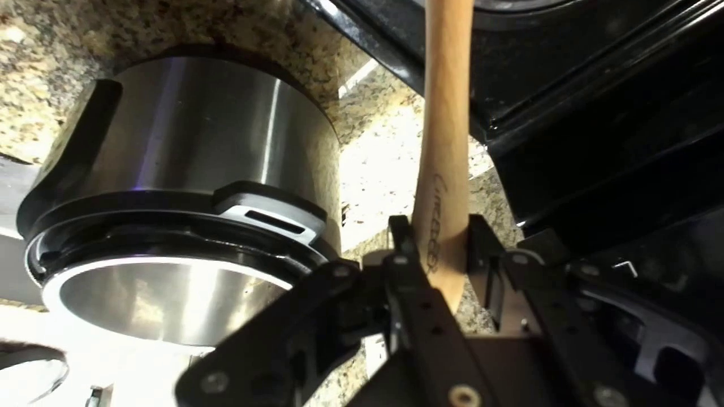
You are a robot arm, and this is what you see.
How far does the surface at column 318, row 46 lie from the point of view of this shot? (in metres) Looks like 0.377 m.
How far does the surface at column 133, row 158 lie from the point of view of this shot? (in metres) Looks like 0.274 m.
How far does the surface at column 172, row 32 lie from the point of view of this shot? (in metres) Looks like 0.359 m.
